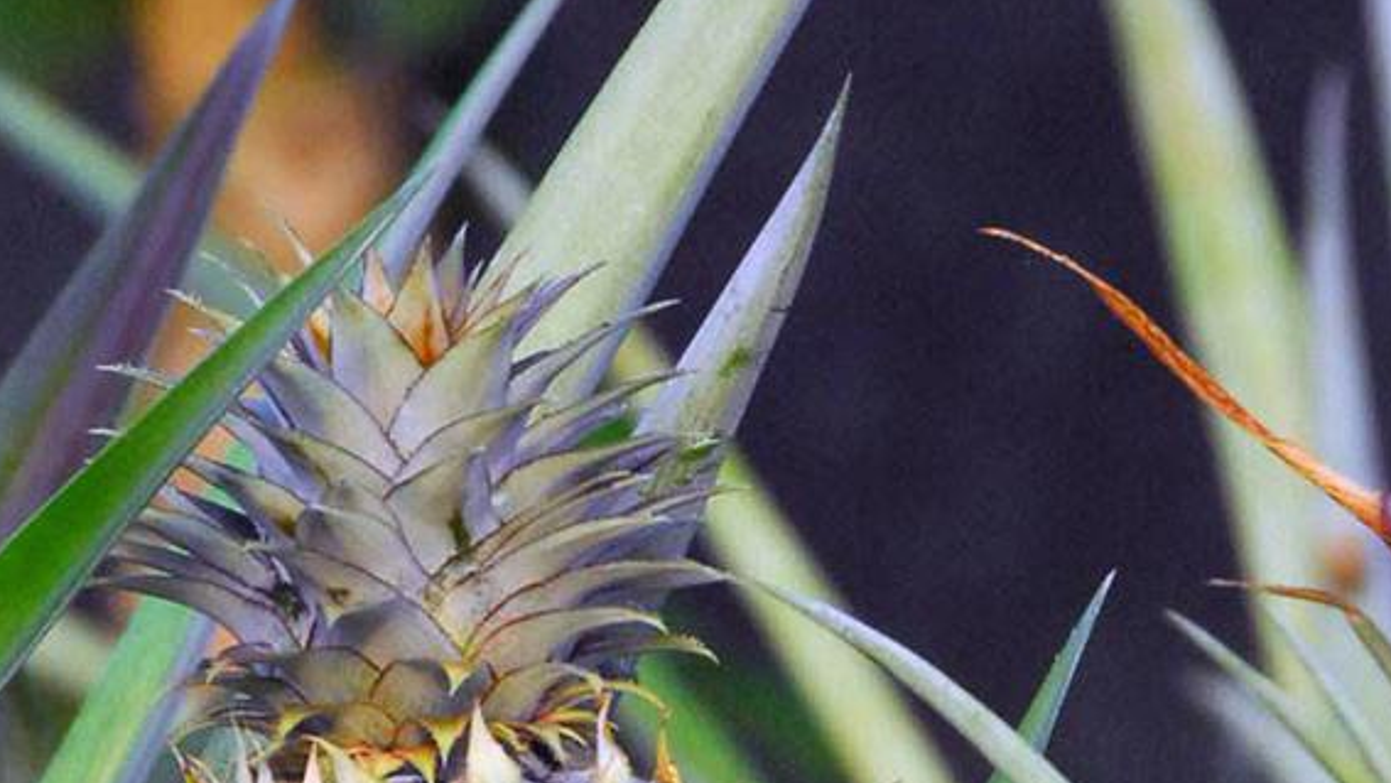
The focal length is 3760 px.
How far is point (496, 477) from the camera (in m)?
0.63
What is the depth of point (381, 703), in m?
0.61
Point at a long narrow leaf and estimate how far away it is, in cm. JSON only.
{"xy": [67, 364], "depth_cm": 72.8}
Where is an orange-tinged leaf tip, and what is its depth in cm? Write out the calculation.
Pixel: (1210, 384)
Edges: (984, 227), (1382, 526)
Apparent size = sqrt((1382 - 984)**2 + (526 - 227)**2) = 498 px
Real size ~ 7.8 cm
Distance = focal length * real size / apparent size = 3760 * 7.8 / 498 = 58.9 cm
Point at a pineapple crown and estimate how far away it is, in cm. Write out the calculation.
Pixel: (430, 519)
Edges: (111, 582), (710, 435)
Apparent size = sqrt((710 - 111)**2 + (582 - 435)**2) = 617 px
Real size ~ 10.1 cm
Distance = focal length * real size / apparent size = 3760 * 10.1 / 617 = 61.5 cm
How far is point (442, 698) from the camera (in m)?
0.61
